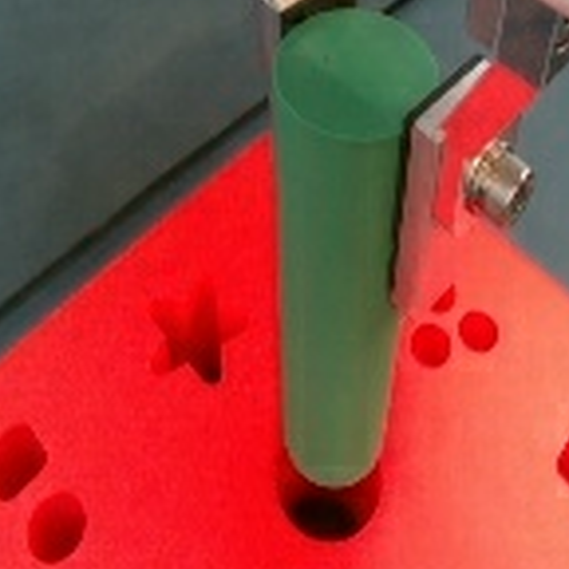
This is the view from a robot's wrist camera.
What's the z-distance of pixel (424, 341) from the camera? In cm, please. 23.6 cm
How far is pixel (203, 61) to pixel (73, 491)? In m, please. 0.202 m
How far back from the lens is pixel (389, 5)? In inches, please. 16.2 in
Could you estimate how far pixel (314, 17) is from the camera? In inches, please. 5.2 in
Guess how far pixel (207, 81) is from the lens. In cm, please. 34.6 cm
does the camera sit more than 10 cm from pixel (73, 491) yes
